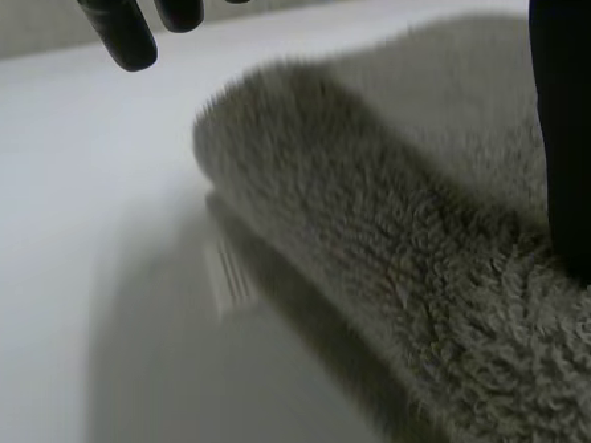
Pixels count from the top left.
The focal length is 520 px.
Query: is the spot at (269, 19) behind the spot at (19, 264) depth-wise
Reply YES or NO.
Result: YES
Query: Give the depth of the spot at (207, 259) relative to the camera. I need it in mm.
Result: 341
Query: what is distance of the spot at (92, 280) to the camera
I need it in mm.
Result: 339
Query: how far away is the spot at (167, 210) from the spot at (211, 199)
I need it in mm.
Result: 31
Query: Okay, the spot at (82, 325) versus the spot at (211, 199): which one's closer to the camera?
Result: spot at (82, 325)
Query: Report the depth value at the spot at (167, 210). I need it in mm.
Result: 383
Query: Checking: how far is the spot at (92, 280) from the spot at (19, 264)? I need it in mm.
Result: 57
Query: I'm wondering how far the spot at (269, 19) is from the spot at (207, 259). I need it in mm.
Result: 417
